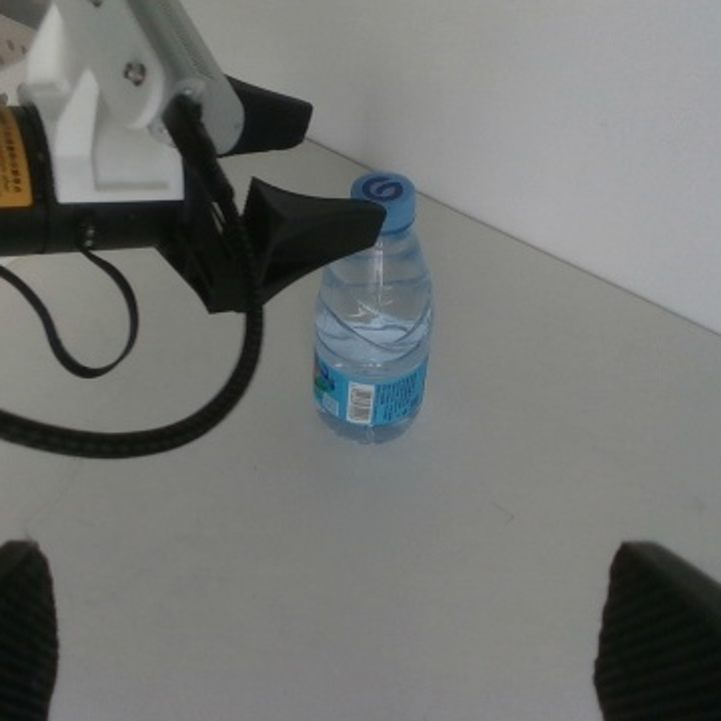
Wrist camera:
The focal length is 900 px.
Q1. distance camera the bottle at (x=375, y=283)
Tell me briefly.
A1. Roughly 445 mm from the viewpoint.

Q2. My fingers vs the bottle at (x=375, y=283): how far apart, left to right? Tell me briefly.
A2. Roughly 38 mm to the right.

